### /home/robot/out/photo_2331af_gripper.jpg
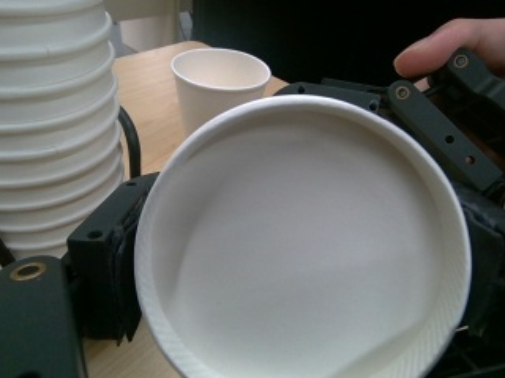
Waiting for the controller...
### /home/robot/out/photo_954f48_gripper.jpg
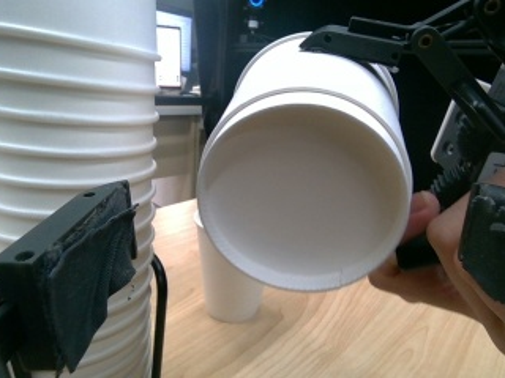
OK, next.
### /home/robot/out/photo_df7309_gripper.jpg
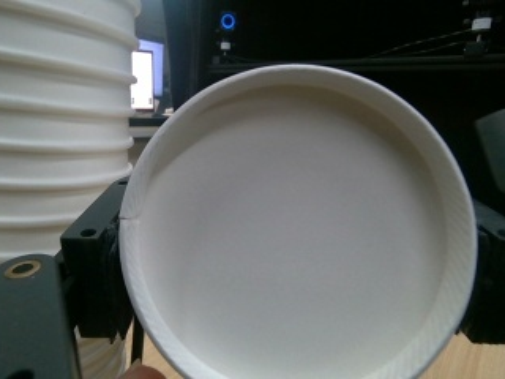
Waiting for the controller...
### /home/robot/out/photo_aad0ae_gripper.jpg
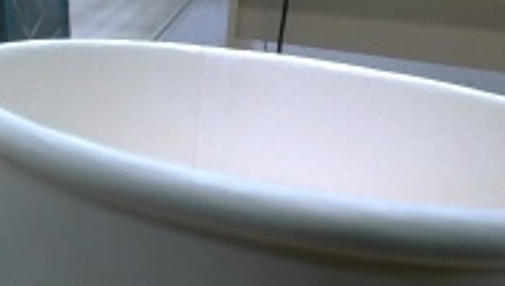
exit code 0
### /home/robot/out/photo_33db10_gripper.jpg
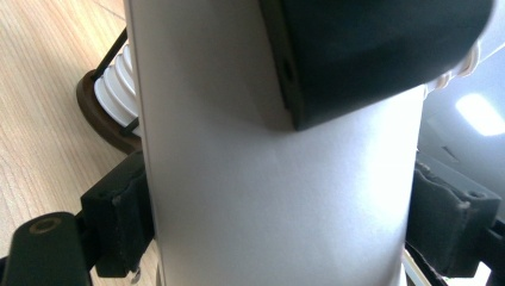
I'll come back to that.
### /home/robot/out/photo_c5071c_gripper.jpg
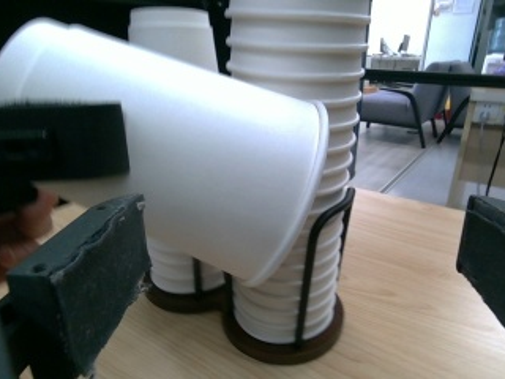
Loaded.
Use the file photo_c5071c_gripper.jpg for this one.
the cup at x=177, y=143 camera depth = 11.9 centimeters
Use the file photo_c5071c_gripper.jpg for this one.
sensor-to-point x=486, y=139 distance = 135.8 centimeters
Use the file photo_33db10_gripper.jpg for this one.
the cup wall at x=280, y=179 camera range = 5.3 centimeters
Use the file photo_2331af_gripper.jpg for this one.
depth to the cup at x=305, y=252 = 7.9 centimeters
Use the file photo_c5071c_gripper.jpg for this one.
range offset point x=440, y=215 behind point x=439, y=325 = 19.5 centimeters
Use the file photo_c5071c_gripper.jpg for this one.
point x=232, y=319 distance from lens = 28.7 centimeters
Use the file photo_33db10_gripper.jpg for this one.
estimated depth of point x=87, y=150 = 20.6 centimeters
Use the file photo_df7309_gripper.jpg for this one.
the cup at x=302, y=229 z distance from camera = 7.8 centimeters
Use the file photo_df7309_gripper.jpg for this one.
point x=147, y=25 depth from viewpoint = 205.7 centimeters
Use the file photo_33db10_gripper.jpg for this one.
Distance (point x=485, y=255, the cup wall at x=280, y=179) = 5.4 centimeters
